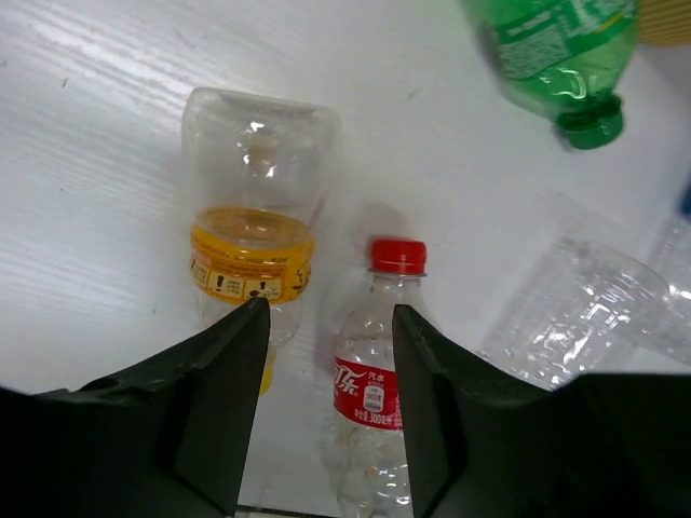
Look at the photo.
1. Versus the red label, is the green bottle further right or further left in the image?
Right.
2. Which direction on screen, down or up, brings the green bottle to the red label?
Down.
